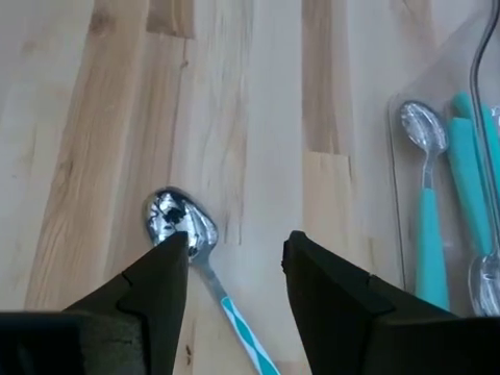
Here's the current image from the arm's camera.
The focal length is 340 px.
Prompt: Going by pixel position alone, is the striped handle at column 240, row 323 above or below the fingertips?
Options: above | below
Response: below

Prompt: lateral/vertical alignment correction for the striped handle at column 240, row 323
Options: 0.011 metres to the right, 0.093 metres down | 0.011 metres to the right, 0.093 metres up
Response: 0.011 metres to the right, 0.093 metres down

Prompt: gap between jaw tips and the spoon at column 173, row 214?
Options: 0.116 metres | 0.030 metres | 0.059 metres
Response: 0.116 metres

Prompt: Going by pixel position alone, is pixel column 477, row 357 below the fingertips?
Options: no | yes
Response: yes

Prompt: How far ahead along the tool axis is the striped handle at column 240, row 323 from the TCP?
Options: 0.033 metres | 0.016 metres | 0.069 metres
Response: 0.069 metres

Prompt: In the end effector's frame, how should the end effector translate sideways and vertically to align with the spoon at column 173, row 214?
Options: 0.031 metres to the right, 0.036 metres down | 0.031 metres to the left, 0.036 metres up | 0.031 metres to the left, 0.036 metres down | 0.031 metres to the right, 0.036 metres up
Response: 0.031 metres to the left, 0.036 metres down

